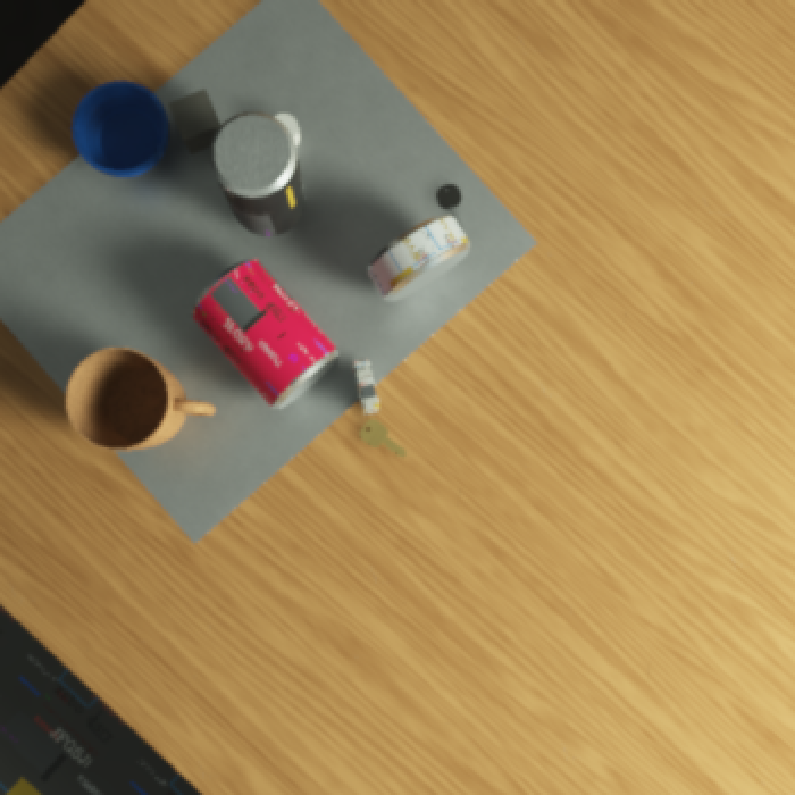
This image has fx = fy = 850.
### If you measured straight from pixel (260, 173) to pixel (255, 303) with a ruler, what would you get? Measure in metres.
0.102 m.

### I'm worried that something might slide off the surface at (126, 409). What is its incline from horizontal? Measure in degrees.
0 degrees.

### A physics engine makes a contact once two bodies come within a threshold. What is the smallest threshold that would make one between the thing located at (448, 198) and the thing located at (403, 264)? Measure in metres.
0.019 m.

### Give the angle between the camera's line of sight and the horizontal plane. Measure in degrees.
85 degrees.

